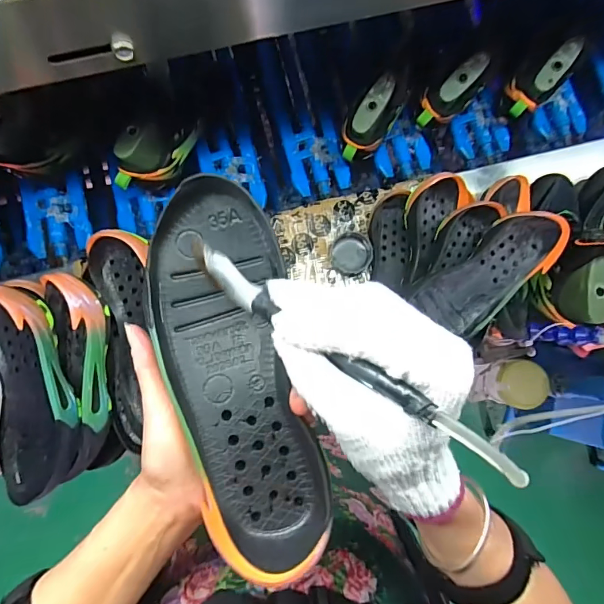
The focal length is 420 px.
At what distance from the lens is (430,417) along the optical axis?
7.93 inches

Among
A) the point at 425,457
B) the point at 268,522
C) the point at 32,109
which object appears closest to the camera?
the point at 425,457

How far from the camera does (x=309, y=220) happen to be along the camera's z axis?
25.05 inches

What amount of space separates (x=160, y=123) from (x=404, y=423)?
0.518 meters

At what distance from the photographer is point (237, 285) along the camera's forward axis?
0.248 meters

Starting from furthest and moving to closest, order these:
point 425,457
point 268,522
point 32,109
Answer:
point 32,109
point 268,522
point 425,457

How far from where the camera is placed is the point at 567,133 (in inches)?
28.16

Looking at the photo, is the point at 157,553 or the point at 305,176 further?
the point at 305,176

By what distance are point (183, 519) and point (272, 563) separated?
6.8 cm

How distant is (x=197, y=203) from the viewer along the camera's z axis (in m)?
0.283

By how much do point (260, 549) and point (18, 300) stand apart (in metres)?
0.392

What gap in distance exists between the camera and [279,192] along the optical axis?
0.872m

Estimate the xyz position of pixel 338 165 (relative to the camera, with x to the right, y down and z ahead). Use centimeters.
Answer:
(6.0, -22.4, 69.1)

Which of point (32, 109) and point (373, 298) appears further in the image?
point (32, 109)

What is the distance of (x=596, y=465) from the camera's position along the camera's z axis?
1.331 metres

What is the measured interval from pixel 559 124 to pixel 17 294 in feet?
2.805

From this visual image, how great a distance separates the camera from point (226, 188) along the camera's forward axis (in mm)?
275

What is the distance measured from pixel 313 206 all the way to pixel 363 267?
0.397 ft

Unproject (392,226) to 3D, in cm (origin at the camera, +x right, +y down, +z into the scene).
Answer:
(13.5, -11.2, 62.4)

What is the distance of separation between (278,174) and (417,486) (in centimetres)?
75.2

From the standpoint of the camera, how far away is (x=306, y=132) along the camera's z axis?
0.687 meters

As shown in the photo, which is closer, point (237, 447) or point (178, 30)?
point (237, 447)

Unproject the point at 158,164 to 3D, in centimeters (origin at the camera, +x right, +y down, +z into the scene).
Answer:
(-20.5, -19.7, 59.9)
